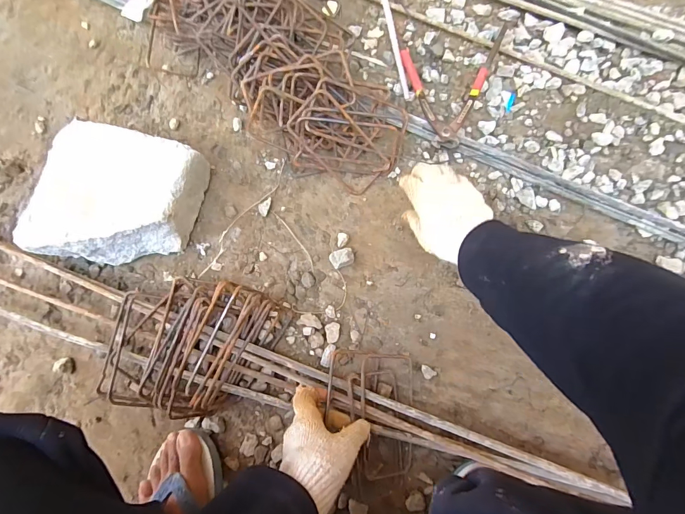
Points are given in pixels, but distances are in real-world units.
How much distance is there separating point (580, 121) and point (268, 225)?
0.481 m

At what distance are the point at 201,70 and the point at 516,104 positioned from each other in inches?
19.72

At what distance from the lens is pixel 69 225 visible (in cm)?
49.2

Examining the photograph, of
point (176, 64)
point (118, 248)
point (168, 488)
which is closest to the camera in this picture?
point (168, 488)

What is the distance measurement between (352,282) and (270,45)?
333mm

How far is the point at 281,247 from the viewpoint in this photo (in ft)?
1.792

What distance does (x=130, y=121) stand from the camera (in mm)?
610

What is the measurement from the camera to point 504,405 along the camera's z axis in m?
0.503

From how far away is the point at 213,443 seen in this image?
1.655ft

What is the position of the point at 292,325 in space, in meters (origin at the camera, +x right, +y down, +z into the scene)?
(-0.070, 0.094, 0.522)

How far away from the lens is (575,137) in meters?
0.551

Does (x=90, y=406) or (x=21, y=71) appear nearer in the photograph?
(x=90, y=406)

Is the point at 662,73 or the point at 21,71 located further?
the point at 21,71

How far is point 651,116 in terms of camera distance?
0.538 meters

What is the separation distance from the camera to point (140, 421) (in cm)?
52.9

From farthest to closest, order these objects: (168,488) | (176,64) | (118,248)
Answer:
(176,64) > (118,248) > (168,488)

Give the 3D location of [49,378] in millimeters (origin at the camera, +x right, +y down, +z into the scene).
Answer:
(-428, 178, 550)

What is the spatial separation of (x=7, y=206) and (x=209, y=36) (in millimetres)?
417

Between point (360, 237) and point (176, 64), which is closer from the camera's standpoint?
point (360, 237)

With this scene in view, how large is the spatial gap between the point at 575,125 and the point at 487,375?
38.6 centimetres

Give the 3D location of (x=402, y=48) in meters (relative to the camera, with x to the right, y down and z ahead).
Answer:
(0.093, -0.320, 0.579)

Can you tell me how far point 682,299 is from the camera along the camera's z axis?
0.729ft

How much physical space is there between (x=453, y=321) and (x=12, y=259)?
0.671 meters
